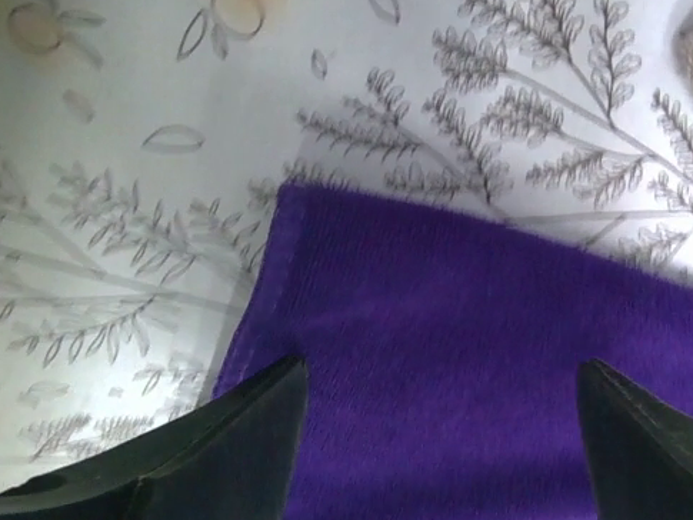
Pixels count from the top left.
In camera coordinates, pixel (533, 309) has a depth of 0.145m.
Relative to the camera, pixel (290, 439) sits at a depth of 0.137m.
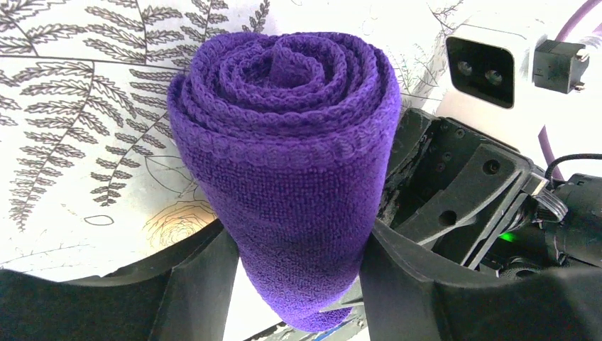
In camera coordinates, pixel (144, 148) has a depth of 0.103m.
Relative to the camera, pixel (390, 103) sits at a depth of 0.073m.
